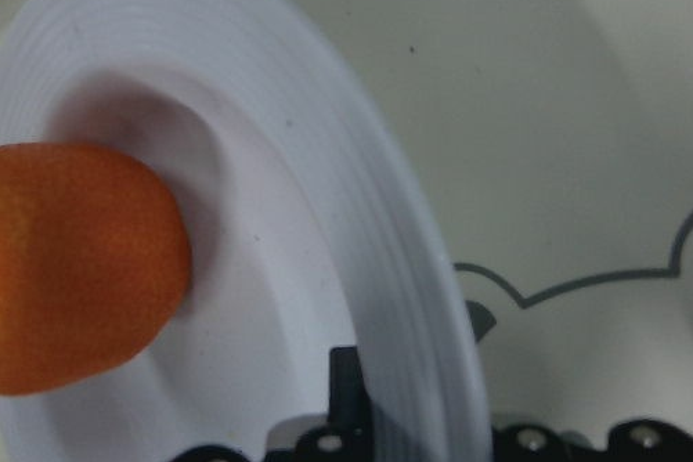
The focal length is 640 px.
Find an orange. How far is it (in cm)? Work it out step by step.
Location: (46, 252)
Endpoints: (11, 146), (78, 380)
Apparent size = sqrt((78 - 11)^2 + (380 - 146)^2) = 243 px
Actual size: about 6.5 cm
Depth = focal length * actual size / apparent size = 640 * 6.5 / 243 = 17.1 cm
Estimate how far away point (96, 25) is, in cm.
16.0
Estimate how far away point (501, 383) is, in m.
0.163
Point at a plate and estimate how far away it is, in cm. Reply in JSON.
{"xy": [154, 51], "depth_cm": 14.9}
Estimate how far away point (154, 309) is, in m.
0.182
